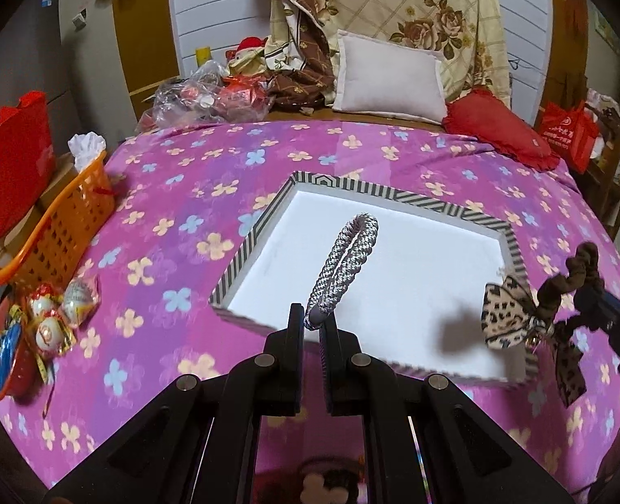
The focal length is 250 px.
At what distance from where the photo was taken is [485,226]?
0.970ft

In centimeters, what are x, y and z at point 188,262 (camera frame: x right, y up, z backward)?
(-15.3, -1.2, -29.0)

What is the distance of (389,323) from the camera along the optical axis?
233mm

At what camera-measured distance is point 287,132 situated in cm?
54.1

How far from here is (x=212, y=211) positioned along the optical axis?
14.00 inches

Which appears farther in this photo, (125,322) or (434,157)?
(434,157)

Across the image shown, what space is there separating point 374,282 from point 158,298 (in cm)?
25.2

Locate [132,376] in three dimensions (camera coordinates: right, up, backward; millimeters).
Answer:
(-187, -131, -193)

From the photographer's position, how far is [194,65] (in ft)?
2.592

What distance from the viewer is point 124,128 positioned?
0.994 m

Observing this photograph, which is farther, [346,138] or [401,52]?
[401,52]

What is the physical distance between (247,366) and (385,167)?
15.81 inches

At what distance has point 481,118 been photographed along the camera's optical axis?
56.9 cm

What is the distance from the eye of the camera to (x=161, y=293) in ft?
0.860

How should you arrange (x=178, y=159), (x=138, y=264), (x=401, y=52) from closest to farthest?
1. (x=138, y=264)
2. (x=178, y=159)
3. (x=401, y=52)

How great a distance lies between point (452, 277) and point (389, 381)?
248 mm

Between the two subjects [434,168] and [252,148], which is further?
[252,148]

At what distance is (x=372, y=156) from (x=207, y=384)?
46.3 cm

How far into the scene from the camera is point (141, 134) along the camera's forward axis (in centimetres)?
64.5

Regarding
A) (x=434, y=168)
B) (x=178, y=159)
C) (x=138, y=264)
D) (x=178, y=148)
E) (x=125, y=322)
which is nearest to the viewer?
(x=125, y=322)

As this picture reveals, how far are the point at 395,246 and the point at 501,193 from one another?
309 mm

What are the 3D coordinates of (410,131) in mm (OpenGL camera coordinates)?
(249, 297, -536)

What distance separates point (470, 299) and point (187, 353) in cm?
31.1
